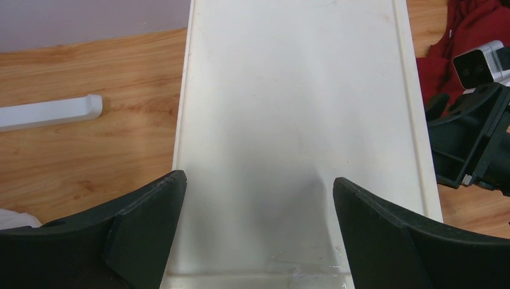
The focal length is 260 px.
<question>Is the white bar at (21, 117) left or right of the robot hand?</question>
<answer>left</answer>
<question>Estimate depth: the white bar at (21, 117). No need to be exact.</question>
<answer>approx. 14 inches</answer>
